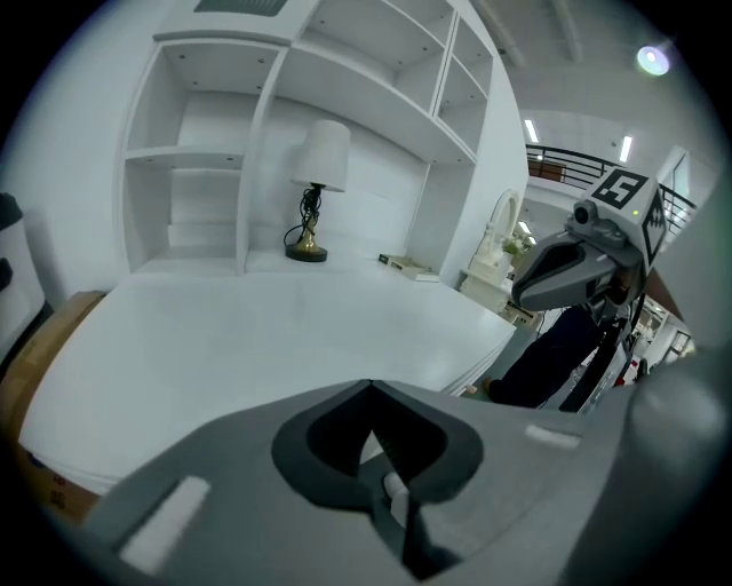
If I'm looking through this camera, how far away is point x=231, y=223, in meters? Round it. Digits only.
0.43
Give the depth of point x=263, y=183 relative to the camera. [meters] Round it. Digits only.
0.43
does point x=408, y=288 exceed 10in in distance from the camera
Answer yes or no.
yes
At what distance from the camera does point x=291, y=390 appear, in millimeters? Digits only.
150
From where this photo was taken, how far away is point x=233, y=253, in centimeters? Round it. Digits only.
39
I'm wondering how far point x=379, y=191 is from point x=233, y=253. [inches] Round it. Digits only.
23
